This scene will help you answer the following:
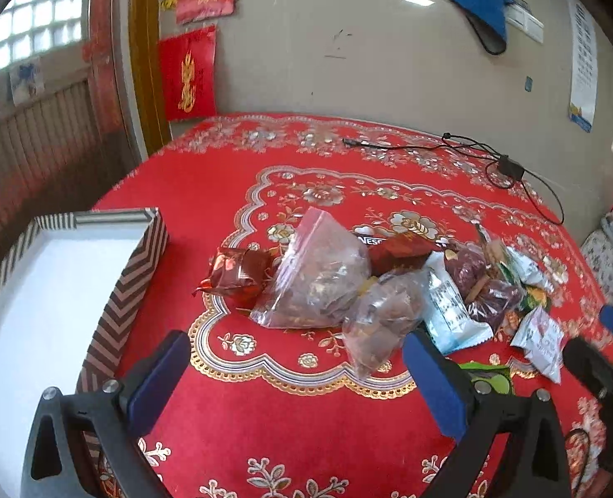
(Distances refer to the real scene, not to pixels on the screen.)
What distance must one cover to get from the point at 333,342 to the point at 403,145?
1.427ft

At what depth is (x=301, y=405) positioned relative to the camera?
129 mm

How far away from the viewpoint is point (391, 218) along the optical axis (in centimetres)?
26.6

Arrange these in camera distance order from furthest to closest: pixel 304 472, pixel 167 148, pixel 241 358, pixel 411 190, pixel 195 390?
pixel 167 148
pixel 411 190
pixel 241 358
pixel 195 390
pixel 304 472

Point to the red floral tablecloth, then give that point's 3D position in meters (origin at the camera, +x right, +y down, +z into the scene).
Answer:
[283,429], at (-0.012, 0.102, 0.118)

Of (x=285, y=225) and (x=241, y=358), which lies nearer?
(x=241, y=358)

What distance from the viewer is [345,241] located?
0.567 feet

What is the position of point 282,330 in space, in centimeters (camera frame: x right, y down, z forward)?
(-1.6, 5.5, 16.5)

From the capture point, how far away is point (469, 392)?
61 mm

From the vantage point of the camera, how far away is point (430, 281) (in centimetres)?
16.3

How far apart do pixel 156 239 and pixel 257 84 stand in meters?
0.52

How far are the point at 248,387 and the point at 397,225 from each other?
21.2cm

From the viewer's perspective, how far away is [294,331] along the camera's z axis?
165 mm

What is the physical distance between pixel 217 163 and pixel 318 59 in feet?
1.26

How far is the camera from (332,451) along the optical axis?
10.9cm

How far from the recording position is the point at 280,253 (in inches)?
8.53

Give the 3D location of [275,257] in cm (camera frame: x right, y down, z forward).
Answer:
(-2.6, 0.7, 21.3)

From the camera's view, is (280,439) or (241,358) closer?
(280,439)
